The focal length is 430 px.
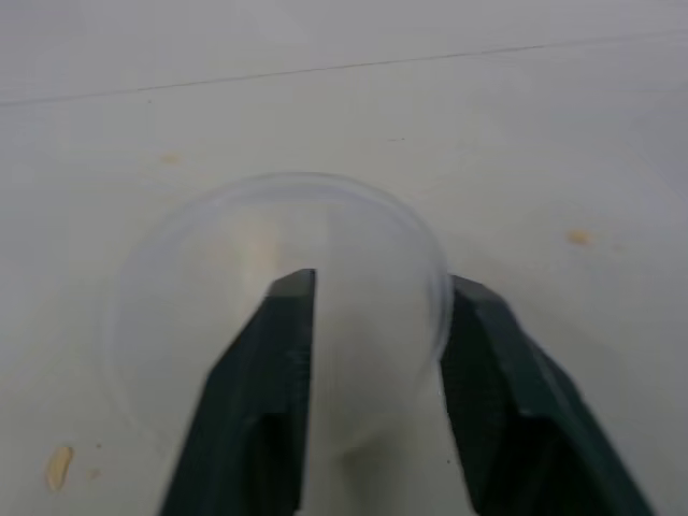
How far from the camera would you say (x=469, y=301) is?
79mm

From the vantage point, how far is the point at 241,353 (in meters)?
0.07

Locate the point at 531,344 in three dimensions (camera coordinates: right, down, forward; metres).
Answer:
(0.031, 0.014, 0.070)

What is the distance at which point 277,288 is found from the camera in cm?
8.5

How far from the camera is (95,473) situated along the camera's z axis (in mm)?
102

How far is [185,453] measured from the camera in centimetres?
6.1

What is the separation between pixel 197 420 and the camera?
0.06m

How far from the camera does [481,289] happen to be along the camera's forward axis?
0.08 m

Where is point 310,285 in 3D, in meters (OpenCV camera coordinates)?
(-0.007, 0.005, 0.086)

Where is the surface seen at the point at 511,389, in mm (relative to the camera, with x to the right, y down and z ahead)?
(25, 19, 62)

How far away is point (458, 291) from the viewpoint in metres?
0.08

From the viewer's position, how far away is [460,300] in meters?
0.08
